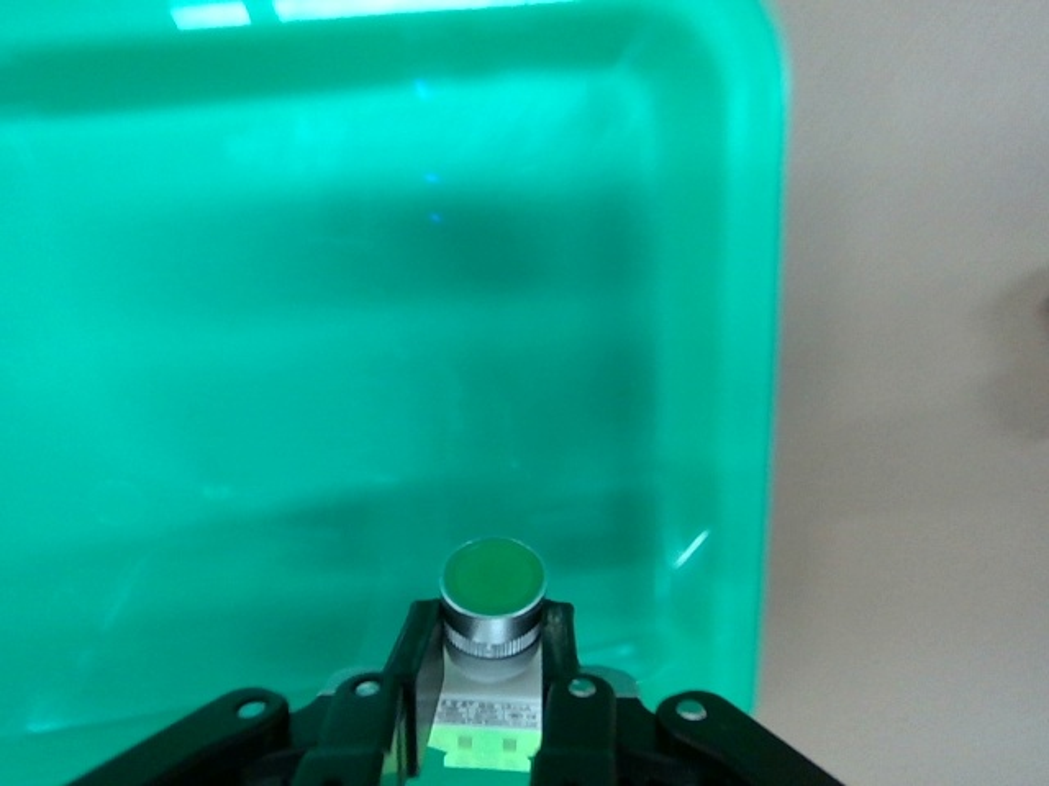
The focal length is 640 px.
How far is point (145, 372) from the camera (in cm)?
18.6
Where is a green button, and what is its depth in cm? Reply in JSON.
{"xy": [494, 577], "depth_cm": 15.8}
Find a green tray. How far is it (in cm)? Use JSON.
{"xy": [372, 290], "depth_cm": 18.5}
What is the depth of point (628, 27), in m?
0.157
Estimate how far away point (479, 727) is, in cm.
16.0
